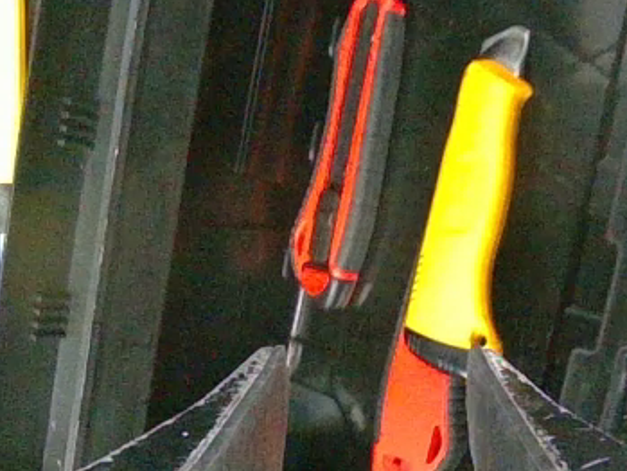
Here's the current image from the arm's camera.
Let me know the depth of the spot at column 518, row 56. Measure in inches. Roughly is fine. Approx. 11 inches
Quick one: depth of the spot at column 550, row 137? Measure in inches. Roughly is fine. Approx. 11 inches
For this image, determine the depth of the spot at column 543, row 270. Measure in inches. Roughly is fine. Approx. 11 inches
